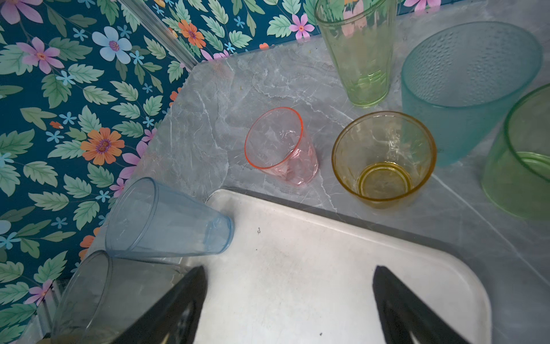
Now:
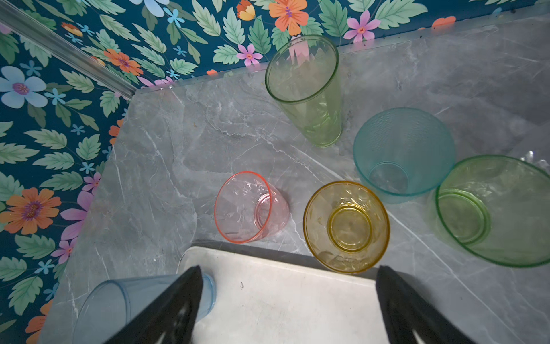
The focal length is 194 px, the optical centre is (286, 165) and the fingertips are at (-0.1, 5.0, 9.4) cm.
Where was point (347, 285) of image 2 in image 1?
[371, 244]
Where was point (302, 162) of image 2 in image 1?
[340, 121]
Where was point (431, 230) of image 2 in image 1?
[490, 196]
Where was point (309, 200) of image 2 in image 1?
[342, 130]
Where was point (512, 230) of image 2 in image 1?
out of view
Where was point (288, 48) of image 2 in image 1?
out of view
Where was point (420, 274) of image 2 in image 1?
[468, 247]
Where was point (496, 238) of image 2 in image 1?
out of view
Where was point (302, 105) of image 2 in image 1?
[349, 26]
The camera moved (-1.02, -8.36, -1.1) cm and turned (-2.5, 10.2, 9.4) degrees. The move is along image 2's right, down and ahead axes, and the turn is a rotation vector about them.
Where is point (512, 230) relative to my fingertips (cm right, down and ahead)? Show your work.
In image 1: out of view, so can't triangulate
Estimated depth ~ 18.4 cm
Right of the camera ~ 21.5 cm
Down from the camera ~ 5.9 cm
From the fingertips = (right, down, depth) - fingertips = (21.5, 5.9, 18.4) - (-0.1, 5.0, 9.4) = (21.6, 0.9, 9.0) cm
If I closed now, would that point be between the fingertips? no
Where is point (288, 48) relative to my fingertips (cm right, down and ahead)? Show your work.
In image 1: out of view, so can't triangulate
Estimated depth ~ 22.9 cm
Right of the camera ~ 0.2 cm
Down from the camera ~ -13.0 cm
From the fingertips = (right, down, depth) - fingertips = (0.2, -13.0, 22.9) - (-0.1, 5.0, 9.4) = (0.3, -18.0, 13.5) cm
If I closed now, would that point be between the fingertips? no
